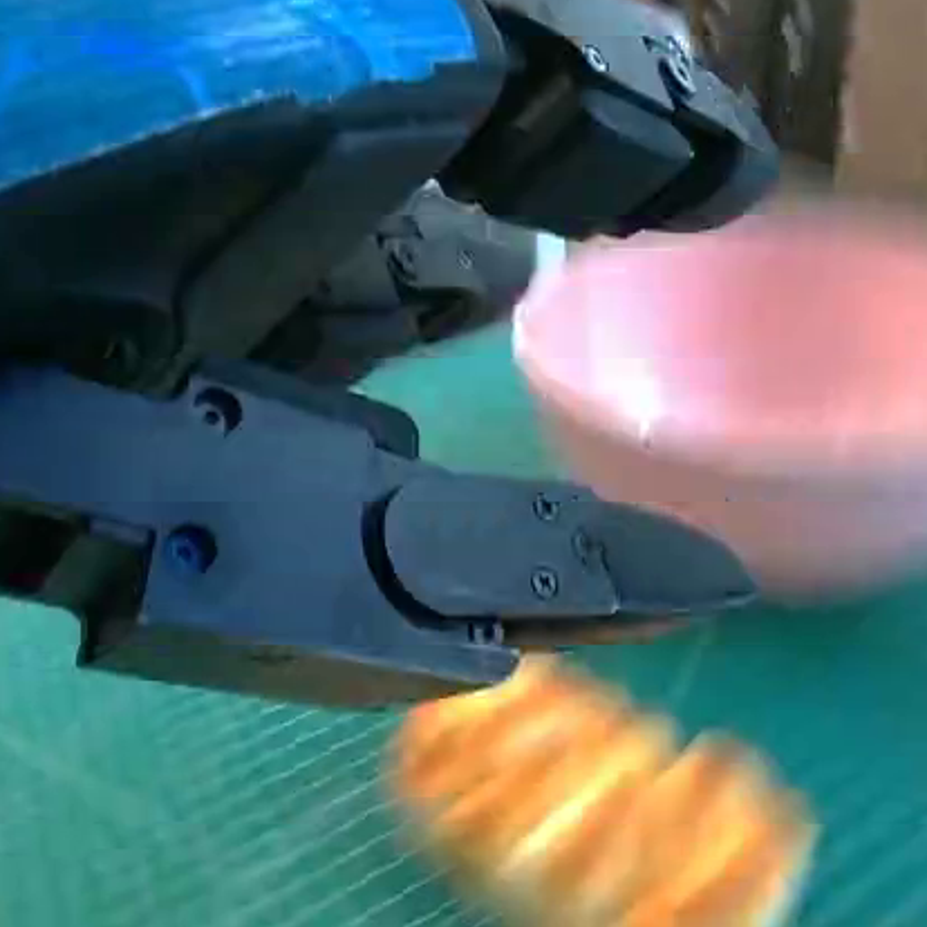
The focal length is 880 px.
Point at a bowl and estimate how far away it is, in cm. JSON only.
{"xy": [822, 397], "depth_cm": 39.0}
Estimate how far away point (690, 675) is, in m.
0.30
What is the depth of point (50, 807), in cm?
28.2
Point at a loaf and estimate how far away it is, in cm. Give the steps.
Pixel: (607, 825)
Opposite edges: (392, 739), (787, 919)
Span in the image = sqrt((787 - 392)^2 + (919 - 739)^2) = 434 px
Physical span ≈ 11.5 cm
Distance from the camera = focal length * physical span / span in the image = 880 * 11.5 / 434 = 23.3 cm
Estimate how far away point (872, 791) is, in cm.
25.6
